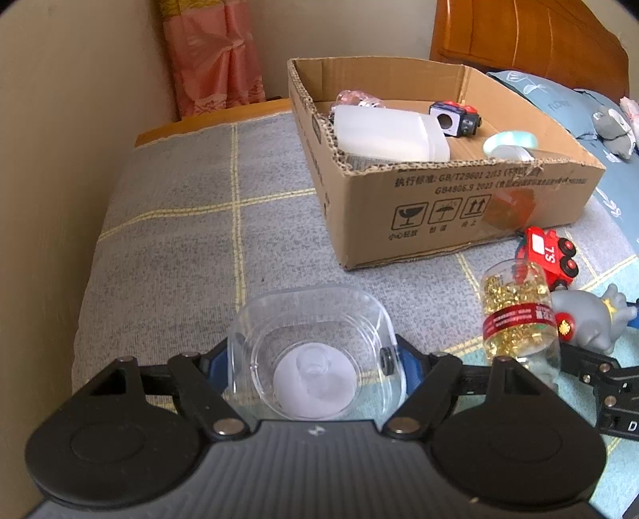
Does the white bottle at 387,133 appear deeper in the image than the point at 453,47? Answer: no
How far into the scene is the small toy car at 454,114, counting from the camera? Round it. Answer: Looks like 24 cm.
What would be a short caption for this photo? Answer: Robot gripper over a cluttered bed
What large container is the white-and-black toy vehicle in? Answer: An open cardboard box
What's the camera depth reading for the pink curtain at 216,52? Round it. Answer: Close to 58 cm.
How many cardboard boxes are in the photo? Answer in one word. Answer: One
